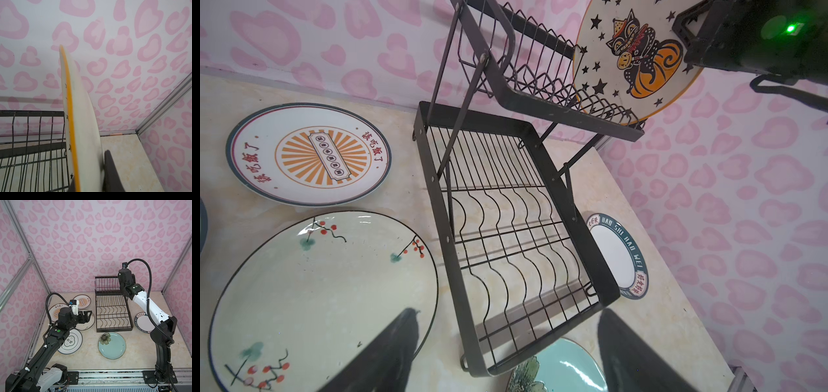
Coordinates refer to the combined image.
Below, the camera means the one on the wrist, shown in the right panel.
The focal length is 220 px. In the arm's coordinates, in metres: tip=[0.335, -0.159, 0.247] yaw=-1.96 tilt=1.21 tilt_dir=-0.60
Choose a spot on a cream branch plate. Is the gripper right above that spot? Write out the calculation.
Cream branch plate: at (319, 288)
Spot straight below the gripper: (406, 367)
Gap right in the image ≈ -0.112 m
Gap up in the image ≈ 0.065 m
Image right, in the arm's axes = (cos(yaw), sin(yaw)) = (cos(-1.96), sin(-1.96)) = (-0.379, -0.925)
Image up, in the arm's axes = (-sin(yaw), cos(yaw)) = (0.925, -0.379)
Move = gap right × image right + gap up × image up = -0.112 × (-0.379, -0.925) + 0.065 × (0.925, -0.379) = (0.103, 0.079) m
Target = tip + move = (0.335, -0.159) + (0.103, 0.079) = (0.438, -0.080) m
Length of the move = √(0.103² + 0.079²) = 0.130 m
Lined up (within 0.02 m)? 0.130 ≥ 0.02, so no
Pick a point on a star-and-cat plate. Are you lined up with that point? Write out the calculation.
Star-and-cat plate: at (638, 57)
Spot straight below the gripper: (406, 367)
Gap right in the image ≈ 0.167 m
Gap up in the image ≈ 0.299 m
Image right, in the arm's axes = (cos(yaw), sin(yaw)) = (cos(-1.96), sin(-1.96)) = (-0.379, -0.925)
Image up, in the arm's axes = (-sin(yaw), cos(yaw)) = (0.925, -0.379)
Move = gap right × image right + gap up × image up = 0.167 × (-0.379, -0.925) + 0.299 × (0.925, -0.379) = (0.213, -0.268) m
Target = tip + move = (0.335, -0.159) + (0.213, -0.268) = (0.548, -0.427) m
Length of the move = √(0.213² + (-0.268)²) = 0.342 m
Lined up (within 0.02 m)? 0.342 ≥ 0.02, so no
